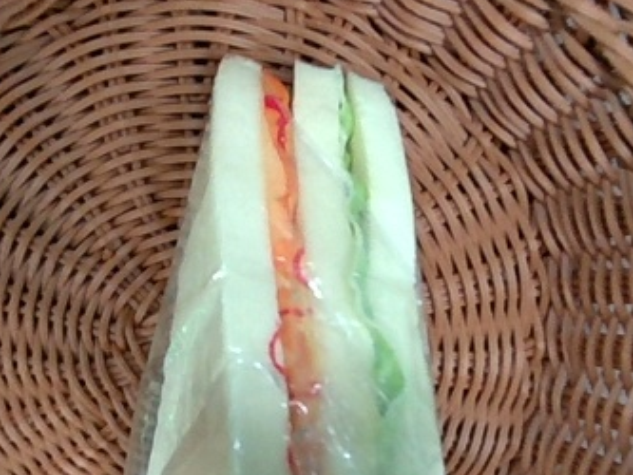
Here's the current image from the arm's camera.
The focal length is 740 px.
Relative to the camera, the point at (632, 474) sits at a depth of 8.3 inches.
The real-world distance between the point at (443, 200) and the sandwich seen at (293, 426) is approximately 4.0 inches.
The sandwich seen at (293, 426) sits 5.6 inches from the camera.
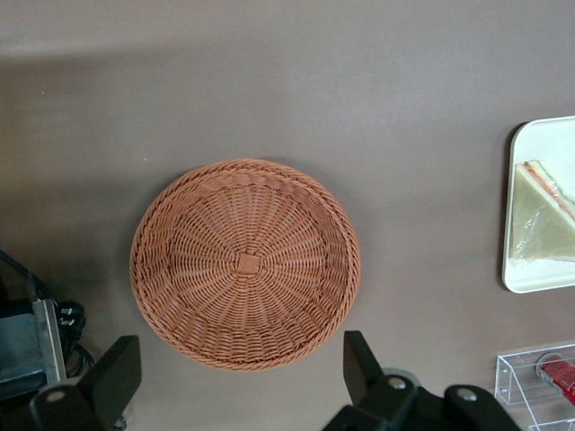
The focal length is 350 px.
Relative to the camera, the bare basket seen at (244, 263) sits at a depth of 19.1 inches.
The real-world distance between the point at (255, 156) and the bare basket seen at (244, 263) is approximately 5.8 inches.
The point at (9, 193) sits 17.5 inches from the camera.
